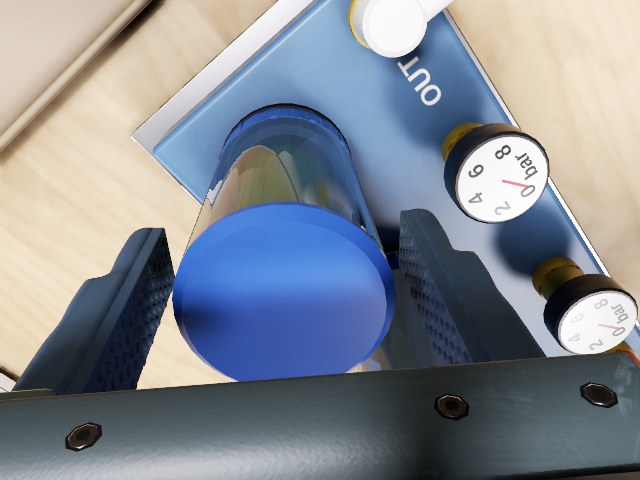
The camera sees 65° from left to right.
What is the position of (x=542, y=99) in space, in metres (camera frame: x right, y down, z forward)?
(0.114, -0.072, 0.257)

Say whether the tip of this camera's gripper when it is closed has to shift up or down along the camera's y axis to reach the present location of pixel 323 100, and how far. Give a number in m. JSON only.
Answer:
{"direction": "up", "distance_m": 0.062}

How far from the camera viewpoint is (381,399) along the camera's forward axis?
0.072 m

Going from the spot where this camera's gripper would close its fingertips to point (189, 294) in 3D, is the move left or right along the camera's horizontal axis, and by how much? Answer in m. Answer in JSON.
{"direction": "left", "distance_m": 0.022}

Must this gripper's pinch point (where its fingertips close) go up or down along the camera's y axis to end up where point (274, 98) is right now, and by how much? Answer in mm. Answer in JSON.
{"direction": "up", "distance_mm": 62}

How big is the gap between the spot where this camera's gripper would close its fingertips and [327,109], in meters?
0.081

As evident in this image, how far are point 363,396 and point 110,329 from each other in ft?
0.215

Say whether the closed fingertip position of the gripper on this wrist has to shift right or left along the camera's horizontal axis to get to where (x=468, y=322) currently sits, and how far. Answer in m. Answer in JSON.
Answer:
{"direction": "right", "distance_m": 0.043}

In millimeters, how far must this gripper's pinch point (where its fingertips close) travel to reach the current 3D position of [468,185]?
77

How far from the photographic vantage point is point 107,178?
0.866ft

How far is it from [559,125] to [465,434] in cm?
24.1

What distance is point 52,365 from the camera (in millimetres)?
100

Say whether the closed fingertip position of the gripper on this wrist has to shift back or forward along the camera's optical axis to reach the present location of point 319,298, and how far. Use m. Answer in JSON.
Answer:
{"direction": "back", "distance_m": 0.034}

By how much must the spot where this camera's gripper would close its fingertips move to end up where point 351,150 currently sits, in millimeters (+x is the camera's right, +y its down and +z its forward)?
(25, -42, 63)

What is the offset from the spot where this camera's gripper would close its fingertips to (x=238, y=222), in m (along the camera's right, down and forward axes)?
(-0.008, -0.006, -0.044)

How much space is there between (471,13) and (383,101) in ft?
0.219

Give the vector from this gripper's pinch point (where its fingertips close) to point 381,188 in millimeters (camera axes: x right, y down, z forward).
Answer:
(40, -26, 73)

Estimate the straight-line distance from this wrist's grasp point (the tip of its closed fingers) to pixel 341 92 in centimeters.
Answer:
8.5

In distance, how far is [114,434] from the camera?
0.068 metres

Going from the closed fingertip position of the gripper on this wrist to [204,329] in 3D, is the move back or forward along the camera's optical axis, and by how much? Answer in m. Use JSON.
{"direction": "back", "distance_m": 0.031}
